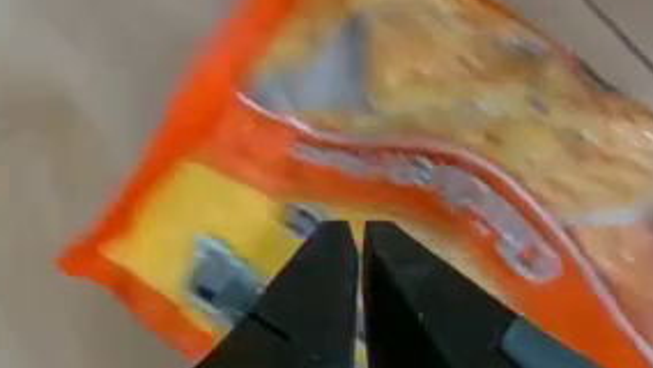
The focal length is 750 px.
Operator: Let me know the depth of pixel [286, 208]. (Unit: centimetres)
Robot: It's roughly 17.6 cm from the lens.
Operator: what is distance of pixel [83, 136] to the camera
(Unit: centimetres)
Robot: Depth: 21.1 cm.
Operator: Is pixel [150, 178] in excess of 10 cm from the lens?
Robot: Yes.
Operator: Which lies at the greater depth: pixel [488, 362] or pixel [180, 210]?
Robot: Pixel [180, 210] is further.
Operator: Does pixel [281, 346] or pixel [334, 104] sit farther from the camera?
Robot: Pixel [334, 104] is the more distant one.
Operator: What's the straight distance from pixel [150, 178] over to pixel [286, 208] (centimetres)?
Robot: 3.5 cm
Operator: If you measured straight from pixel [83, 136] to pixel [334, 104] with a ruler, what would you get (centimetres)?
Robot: Estimated: 7.8 cm.
